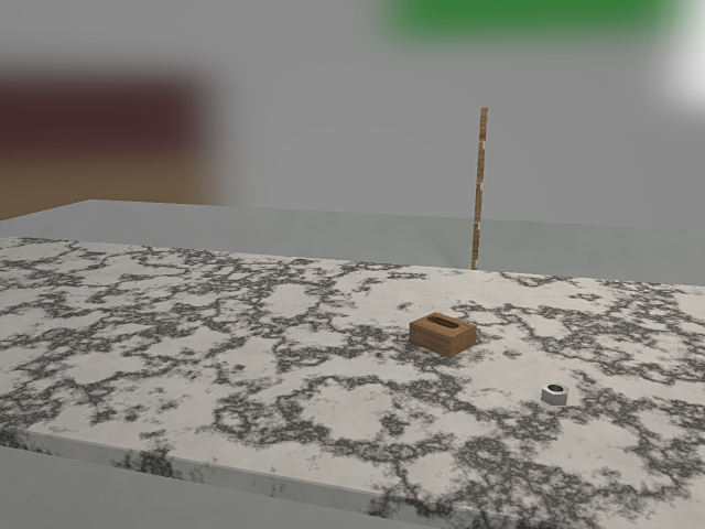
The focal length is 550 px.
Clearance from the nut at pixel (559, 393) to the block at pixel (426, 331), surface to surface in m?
0.156
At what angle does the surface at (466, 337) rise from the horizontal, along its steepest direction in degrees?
89
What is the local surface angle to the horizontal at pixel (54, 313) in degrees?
0
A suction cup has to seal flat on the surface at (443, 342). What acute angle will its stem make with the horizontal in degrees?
1
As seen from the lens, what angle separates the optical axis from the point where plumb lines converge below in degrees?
73
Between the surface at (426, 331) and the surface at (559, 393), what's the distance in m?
0.233
